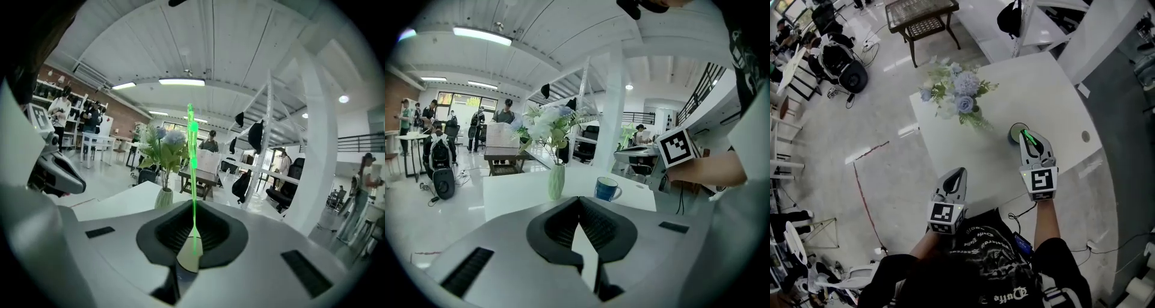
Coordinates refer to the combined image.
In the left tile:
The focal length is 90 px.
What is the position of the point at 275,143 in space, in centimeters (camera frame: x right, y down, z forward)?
(132.1, -14.6, 117.1)

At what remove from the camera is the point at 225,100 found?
313.2cm

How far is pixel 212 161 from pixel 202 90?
2.571 metres

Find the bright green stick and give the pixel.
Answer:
(194,175)

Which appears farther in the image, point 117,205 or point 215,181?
point 215,181

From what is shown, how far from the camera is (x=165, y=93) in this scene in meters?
3.515

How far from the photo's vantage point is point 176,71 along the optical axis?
205.3 centimetres

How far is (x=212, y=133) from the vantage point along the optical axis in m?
2.742

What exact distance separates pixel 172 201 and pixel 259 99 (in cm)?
154.5

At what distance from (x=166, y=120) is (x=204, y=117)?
222.0 centimetres

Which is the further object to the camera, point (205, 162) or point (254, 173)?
point (205, 162)

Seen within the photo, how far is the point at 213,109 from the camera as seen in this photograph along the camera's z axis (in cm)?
408.6

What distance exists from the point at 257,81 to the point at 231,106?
1655 mm

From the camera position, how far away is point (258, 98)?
0.968 metres

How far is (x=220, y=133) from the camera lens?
5.041m

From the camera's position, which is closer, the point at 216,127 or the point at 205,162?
the point at 205,162

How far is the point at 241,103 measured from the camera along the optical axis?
2905 millimetres

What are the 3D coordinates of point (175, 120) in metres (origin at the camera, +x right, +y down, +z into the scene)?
(-1.043, -1.960, 5.128)
